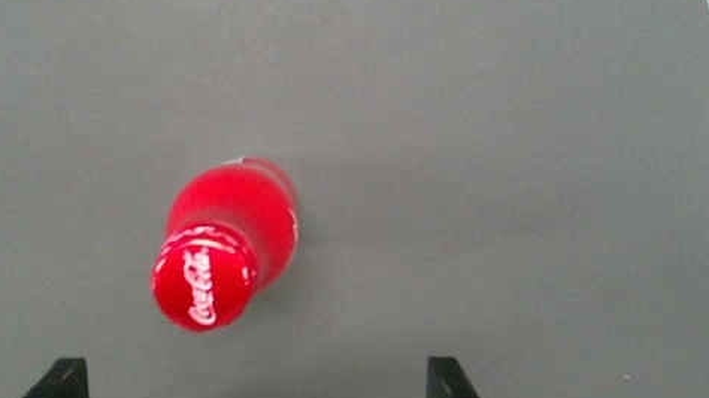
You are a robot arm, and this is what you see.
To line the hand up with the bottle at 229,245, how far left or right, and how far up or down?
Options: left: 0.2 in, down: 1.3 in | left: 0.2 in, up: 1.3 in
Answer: left: 0.2 in, up: 1.3 in
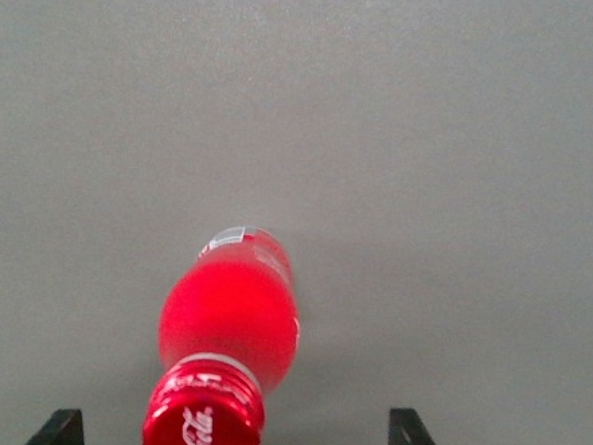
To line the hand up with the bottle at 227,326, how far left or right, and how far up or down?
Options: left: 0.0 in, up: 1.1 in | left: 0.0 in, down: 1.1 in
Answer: left: 0.0 in, up: 1.1 in
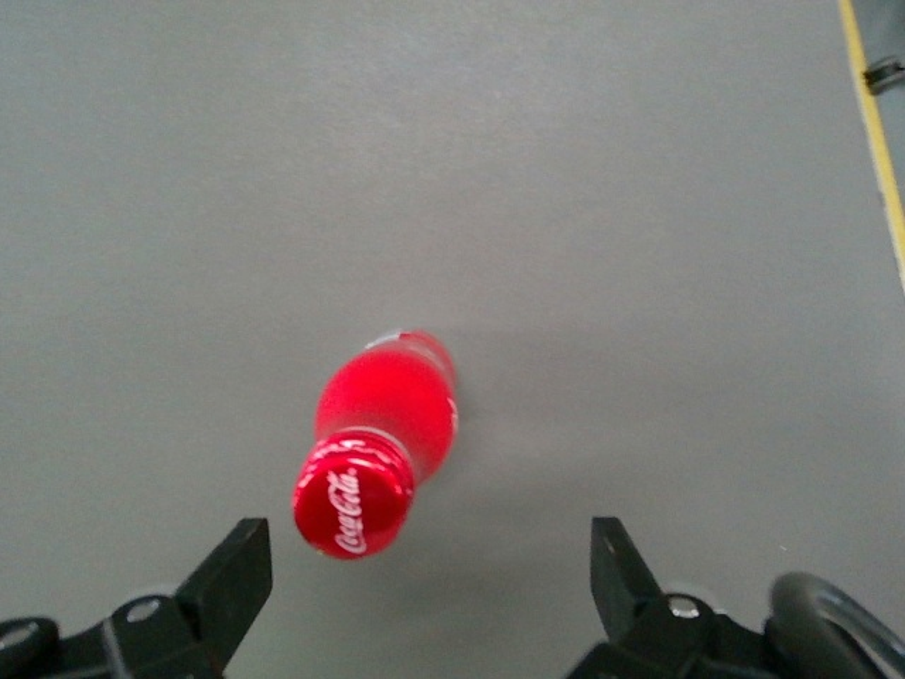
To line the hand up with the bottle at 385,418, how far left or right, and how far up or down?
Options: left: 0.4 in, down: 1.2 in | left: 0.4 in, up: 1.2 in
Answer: left: 0.4 in, up: 1.2 in
